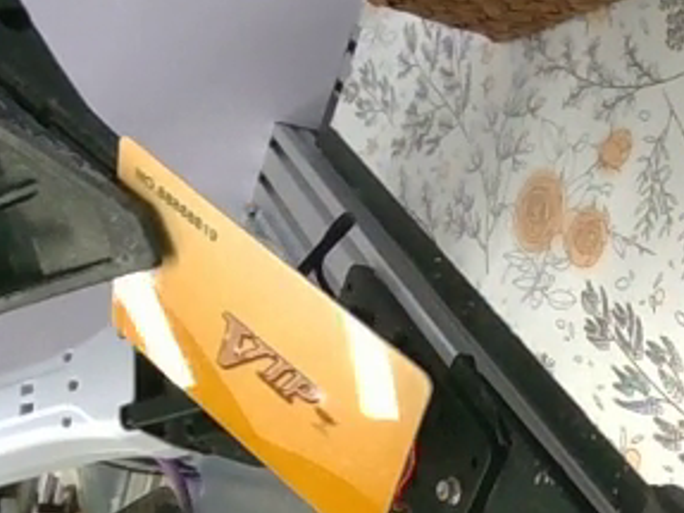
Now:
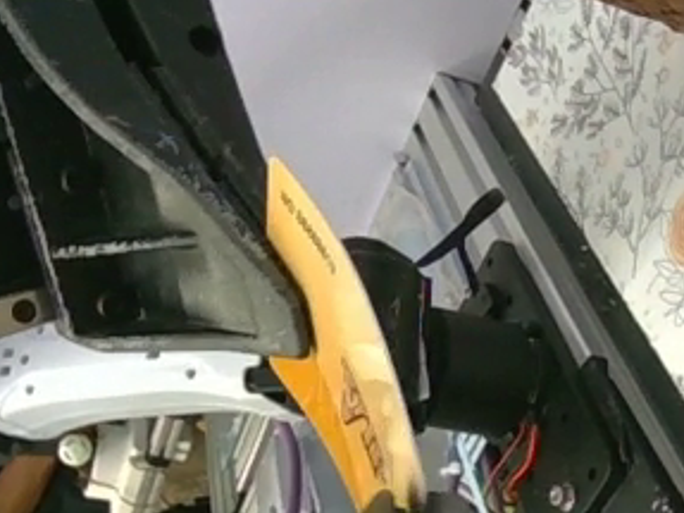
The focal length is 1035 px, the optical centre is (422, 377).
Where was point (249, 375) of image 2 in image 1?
[125, 414]
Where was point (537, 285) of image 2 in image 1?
[397, 299]
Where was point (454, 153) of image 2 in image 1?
[300, 193]
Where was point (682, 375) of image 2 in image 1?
[546, 353]
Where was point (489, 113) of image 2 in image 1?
[330, 151]
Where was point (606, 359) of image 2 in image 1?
[472, 355]
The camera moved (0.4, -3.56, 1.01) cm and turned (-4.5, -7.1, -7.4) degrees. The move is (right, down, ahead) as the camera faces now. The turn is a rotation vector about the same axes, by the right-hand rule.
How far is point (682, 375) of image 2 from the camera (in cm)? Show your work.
In image 1: (546, 353)
Lens distortion: small
With the camera's turn undone = (546, 353) rotated by (4.5, 7.1, 7.4) degrees = (687, 295)
Parallax in y = 295 − 375 = -80 px
Pixels from centre = 295 − 377 = -82 px
Depth = (focal length × move down − pixels from centre × move ahead) ÷ parallax = (1035 × (-3.56) − (-82) × 1.01) ÷ (-80) = (-3684.6 − (-82.82)) ÷ (-80) = -3601.78 ÷ (-80) = 45.0 cm
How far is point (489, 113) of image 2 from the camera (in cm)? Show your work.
In image 1: (330, 151)
Lens distortion: small
With the camera's turn undone = (330, 151) rotated by (4.5, 7.1, 7.4) degrees = (493, 63)
Parallax in y = 63 − 113 = -50 px
Pixels from centre = 63 − 377 = -314 px
Depth = (focal length × move down − pixels from centre × move ahead) ÷ parallax = (1035 × (-3.56) − (-314) × 1.01) ÷ (-50) = (-3684.6 − (-317.14)) ÷ (-50) = -3367.46 ÷ (-50) = 67.3 cm
